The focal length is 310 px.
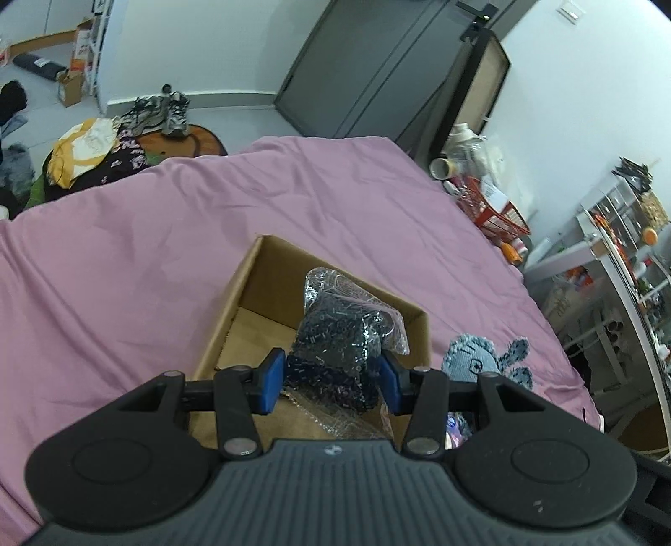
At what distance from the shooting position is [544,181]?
0.866 metres

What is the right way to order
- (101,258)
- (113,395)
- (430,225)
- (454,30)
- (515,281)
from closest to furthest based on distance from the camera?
(113,395), (101,258), (430,225), (515,281), (454,30)

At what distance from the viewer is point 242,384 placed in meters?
0.096

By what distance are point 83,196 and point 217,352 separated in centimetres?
23.7

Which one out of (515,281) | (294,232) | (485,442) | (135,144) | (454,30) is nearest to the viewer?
(485,442)

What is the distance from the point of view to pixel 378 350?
0.424 ft

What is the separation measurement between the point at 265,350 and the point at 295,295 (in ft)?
0.184

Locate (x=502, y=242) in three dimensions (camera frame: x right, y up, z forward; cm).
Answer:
(42.0, 9.4, 68.9)

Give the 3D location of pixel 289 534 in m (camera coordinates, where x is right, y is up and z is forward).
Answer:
(-0.007, -0.040, 0.037)

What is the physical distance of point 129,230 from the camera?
256 millimetres

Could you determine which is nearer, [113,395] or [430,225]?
[113,395]

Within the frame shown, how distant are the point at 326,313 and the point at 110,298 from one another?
20.1 cm

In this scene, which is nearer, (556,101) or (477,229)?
(477,229)

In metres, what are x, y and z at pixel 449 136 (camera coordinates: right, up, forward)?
(0.310, 0.383, 0.724)

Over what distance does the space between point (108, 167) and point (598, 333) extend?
1525 millimetres

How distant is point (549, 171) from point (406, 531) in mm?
1166

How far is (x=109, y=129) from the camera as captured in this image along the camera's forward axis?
2.180 feet

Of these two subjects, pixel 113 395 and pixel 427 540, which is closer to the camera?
pixel 427 540

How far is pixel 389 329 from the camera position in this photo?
0.440 feet

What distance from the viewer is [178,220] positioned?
0.948ft

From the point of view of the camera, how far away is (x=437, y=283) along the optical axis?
444 millimetres

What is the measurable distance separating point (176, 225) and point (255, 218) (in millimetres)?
90

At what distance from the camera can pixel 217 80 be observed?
111.1 cm
